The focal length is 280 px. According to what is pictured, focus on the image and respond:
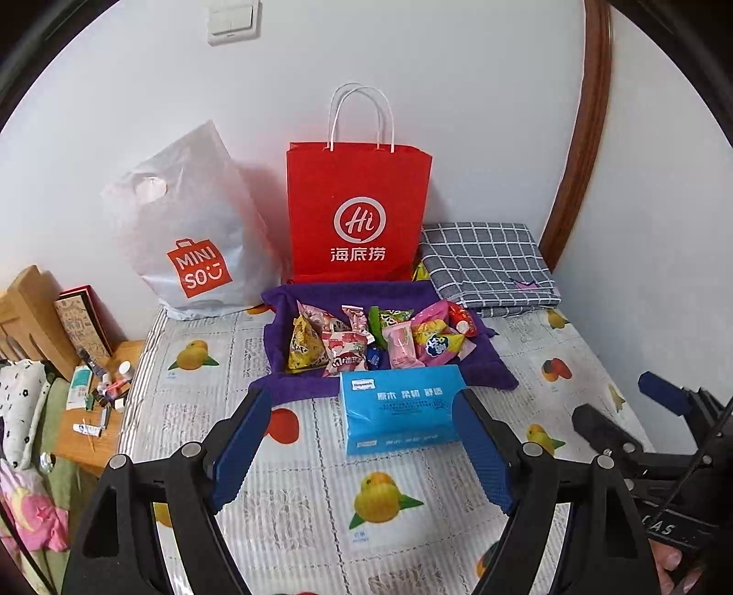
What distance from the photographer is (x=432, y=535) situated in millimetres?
233

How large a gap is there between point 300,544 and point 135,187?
0.474 metres

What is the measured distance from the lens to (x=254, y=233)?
0.403m

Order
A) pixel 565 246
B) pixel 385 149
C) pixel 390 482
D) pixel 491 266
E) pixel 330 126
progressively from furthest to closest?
pixel 565 246
pixel 491 266
pixel 385 149
pixel 330 126
pixel 390 482

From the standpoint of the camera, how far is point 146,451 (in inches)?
10.29

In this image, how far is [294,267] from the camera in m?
0.473

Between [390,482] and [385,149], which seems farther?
[385,149]

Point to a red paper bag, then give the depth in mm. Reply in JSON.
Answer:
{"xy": [357, 210], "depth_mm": 419}

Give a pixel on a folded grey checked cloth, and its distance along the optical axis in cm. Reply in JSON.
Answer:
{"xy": [484, 261], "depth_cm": 56.5}

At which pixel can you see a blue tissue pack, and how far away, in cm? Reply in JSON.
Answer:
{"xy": [399, 412], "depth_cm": 29.4}

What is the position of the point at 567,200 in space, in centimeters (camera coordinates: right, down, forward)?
(54.8, -31.2, 54.8)

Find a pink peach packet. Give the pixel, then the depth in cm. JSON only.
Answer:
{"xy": [401, 348], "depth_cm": 37.4}

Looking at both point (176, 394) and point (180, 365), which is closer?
point (176, 394)

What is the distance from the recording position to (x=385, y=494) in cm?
27.2

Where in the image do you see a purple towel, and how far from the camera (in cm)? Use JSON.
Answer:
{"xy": [316, 384], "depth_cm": 34.9}

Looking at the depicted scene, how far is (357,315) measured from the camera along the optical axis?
450mm

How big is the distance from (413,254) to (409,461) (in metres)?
0.353

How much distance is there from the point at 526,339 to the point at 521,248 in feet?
0.826

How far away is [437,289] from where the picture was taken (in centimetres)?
49.9

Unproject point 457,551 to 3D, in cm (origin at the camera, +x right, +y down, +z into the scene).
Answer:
(10.6, 25.8, 21.7)

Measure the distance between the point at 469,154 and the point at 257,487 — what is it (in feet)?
2.204

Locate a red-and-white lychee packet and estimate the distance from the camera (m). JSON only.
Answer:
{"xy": [348, 355], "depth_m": 0.370}

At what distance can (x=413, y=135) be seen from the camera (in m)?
0.444
